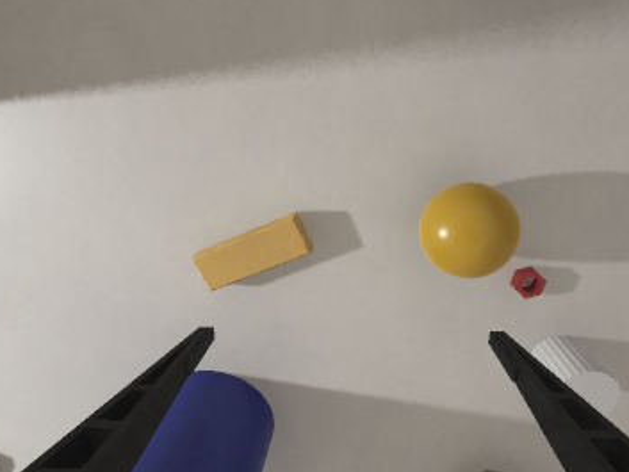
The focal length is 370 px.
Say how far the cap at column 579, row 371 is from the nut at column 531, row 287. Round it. Approximately 4 centimeters.
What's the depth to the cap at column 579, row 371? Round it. Approximately 15 centimeters.
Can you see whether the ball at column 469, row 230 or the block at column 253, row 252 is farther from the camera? The block.
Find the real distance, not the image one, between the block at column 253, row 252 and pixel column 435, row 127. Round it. Approximately 10 centimeters.
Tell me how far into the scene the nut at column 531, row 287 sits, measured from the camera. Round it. Approximately 17 centimeters.
